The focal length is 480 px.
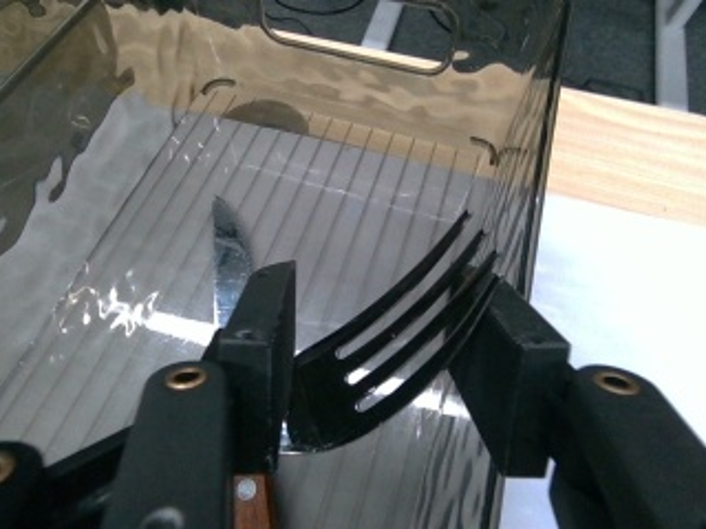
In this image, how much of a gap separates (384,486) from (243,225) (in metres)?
0.12

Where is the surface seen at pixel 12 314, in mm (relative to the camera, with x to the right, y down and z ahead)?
(-120, 17, 159)

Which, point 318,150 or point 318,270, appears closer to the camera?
point 318,270

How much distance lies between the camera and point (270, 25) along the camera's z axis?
214 millimetres

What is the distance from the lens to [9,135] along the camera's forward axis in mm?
138

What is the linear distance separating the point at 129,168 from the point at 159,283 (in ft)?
0.18

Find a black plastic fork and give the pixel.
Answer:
(409,320)

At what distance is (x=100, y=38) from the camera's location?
0.16 meters

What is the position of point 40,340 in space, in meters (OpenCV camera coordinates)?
(-0.117, 0.029, 0.171)

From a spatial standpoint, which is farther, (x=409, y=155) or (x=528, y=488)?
(x=409, y=155)

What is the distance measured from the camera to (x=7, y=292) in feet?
0.51

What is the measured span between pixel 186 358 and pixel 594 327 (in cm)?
15.3

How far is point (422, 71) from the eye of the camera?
21.1 cm

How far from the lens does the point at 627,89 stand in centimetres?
123.7

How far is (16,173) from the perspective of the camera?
5.70 inches

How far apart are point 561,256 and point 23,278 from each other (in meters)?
0.20

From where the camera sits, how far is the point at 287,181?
21.4 cm

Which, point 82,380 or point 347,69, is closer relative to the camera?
point 82,380

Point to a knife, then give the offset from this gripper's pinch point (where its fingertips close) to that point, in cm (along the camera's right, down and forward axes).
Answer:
(232,250), offset (-5.2, -1.5, 8.3)
